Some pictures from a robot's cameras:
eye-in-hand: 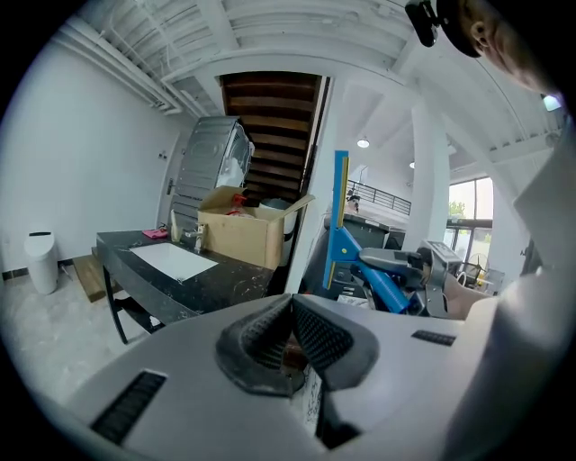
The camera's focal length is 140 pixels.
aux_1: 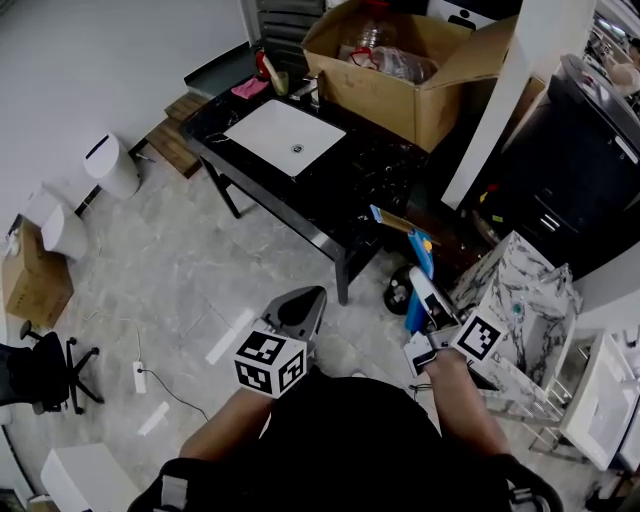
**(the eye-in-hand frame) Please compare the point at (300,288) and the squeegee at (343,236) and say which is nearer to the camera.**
The squeegee at (343,236).

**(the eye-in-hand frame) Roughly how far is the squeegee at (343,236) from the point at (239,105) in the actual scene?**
217.1 cm.

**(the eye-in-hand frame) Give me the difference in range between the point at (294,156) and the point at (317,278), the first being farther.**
88.7 cm.

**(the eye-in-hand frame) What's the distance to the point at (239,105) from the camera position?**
140.6 cm.

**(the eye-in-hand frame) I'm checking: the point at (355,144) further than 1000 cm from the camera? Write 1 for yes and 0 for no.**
0

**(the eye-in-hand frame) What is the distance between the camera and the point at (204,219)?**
79.0 cm.

